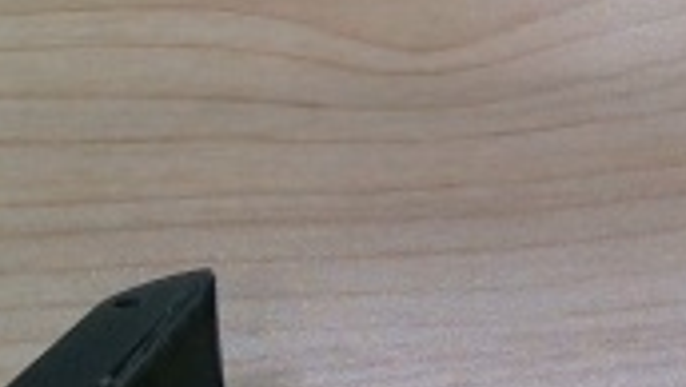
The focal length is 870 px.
Q: Tell me the distance between the camera and the spot at pixel 460,309.
A: approximately 4.3 in
Q: How far apart, point to point, are the spot at pixel 69,113 and the spot at pixel 460,309?
A: approximately 2.6 in
Q: Estimate the camera's range to the spot at pixel 69,113.
A: approximately 5.3 in
